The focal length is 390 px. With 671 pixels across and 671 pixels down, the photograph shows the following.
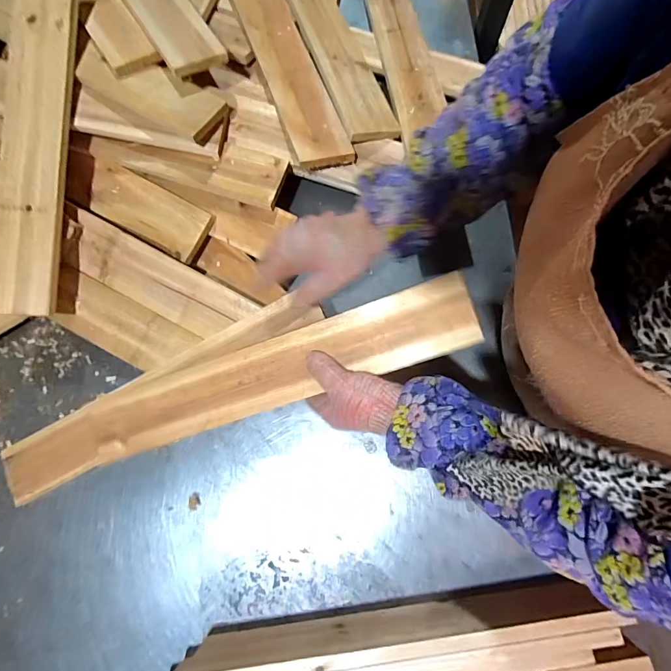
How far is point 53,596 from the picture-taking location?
52.7 centimetres

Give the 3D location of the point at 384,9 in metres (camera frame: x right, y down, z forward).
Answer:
(0.087, -0.575, 0.635)

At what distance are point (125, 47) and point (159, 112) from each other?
11.8 centimetres

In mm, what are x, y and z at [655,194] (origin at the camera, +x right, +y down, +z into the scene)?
(148, -66, 170)

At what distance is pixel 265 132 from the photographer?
0.56 meters

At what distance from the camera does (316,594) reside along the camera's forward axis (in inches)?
20.11

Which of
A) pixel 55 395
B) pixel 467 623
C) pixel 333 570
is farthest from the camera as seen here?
pixel 55 395

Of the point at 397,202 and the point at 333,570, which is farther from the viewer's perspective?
the point at 333,570

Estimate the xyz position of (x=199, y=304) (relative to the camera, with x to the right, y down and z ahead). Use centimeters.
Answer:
(-18.8, -4.6, 54.0)

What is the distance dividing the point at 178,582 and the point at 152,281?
0.40 meters

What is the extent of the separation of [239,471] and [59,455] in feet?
0.77

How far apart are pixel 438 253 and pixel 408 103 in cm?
22.9

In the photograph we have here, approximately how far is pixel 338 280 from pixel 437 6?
0.61 m

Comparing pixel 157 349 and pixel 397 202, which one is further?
pixel 157 349

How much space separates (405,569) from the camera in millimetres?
515

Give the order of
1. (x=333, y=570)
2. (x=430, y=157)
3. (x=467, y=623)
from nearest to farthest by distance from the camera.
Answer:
1. (x=430, y=157)
2. (x=467, y=623)
3. (x=333, y=570)

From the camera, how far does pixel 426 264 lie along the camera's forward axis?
0.57 m

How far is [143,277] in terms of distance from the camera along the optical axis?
54.2 cm

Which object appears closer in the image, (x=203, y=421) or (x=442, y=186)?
(x=442, y=186)

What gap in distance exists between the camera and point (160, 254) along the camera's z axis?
1.770ft

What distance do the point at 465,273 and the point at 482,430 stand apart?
11.33 inches

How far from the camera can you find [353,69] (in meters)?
0.56

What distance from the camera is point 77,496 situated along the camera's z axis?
1.790 ft
